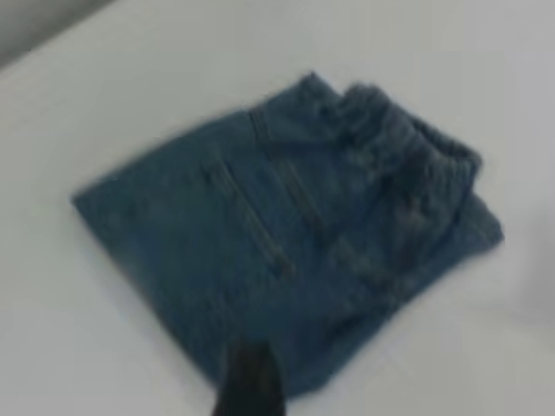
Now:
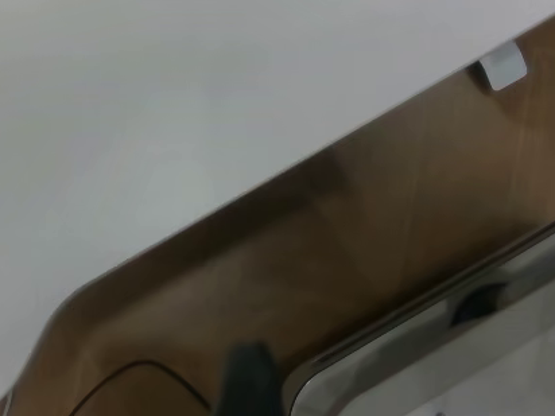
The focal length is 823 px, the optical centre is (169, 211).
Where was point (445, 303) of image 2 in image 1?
out of view
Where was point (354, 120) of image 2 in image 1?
out of view
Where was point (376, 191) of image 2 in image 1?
out of view
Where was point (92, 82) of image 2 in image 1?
out of view
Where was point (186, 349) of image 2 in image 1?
out of view
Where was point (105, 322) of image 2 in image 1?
out of view
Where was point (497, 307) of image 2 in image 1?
out of view
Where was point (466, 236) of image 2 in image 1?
out of view
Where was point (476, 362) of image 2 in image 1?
out of view
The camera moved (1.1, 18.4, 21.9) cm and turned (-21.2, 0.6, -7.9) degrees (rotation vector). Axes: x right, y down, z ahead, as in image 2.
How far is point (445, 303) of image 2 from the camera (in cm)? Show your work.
Match in image 1: out of view, so can't triangulate
Estimated depth: about 95.0 cm
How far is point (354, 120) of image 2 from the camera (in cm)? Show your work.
Match in image 1: out of view, so can't triangulate
Estimated depth: about 35.8 cm
